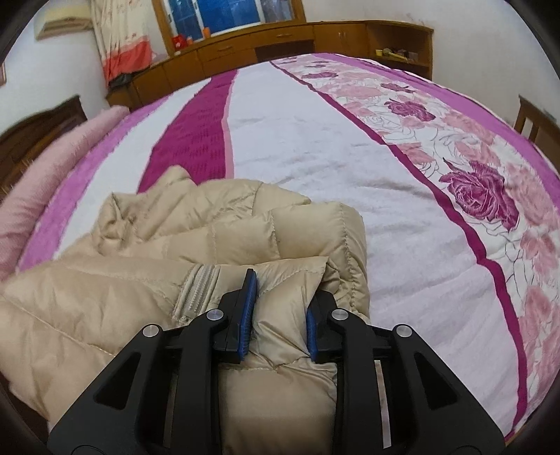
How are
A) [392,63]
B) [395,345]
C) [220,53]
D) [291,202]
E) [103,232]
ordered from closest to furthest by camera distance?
[395,345]
[291,202]
[103,232]
[392,63]
[220,53]

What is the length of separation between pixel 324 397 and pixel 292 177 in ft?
0.654

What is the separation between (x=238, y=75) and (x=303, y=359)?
3.735ft

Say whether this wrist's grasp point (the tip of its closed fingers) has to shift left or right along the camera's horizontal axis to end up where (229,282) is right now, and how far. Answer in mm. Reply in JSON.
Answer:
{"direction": "left", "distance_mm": 31}

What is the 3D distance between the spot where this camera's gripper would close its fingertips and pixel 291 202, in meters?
0.065

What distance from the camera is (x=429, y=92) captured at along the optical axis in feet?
1.146

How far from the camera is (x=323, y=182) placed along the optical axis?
209 mm

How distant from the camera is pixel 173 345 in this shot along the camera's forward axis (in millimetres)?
63

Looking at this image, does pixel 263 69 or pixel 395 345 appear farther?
pixel 263 69

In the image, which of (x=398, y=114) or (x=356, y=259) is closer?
(x=356, y=259)

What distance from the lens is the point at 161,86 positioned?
1.532 meters

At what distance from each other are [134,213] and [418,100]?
1.732 feet

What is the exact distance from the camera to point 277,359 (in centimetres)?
7.7

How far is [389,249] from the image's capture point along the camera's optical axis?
0.147m

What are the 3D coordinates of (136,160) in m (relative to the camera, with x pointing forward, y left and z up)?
(0.401, 0.329, 0.146)

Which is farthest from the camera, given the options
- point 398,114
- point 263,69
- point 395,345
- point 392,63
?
point 392,63

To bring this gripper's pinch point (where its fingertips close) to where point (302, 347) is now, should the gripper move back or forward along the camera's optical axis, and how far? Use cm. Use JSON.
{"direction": "back", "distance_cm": 5.1}

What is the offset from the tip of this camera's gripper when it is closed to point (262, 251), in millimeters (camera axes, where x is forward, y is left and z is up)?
(14, 11, 18)

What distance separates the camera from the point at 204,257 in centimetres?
15.1

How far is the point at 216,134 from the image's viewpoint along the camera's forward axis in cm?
35.8

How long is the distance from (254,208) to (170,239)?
79mm

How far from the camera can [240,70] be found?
1.006 m

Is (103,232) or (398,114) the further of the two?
(398,114)

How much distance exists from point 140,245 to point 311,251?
165 millimetres

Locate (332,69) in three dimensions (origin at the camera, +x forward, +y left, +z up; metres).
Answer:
(0.584, -0.191, 0.535)

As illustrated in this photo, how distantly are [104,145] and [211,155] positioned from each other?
88.2 centimetres

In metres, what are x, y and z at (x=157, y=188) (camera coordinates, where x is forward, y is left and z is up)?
(0.212, 0.136, 0.039)
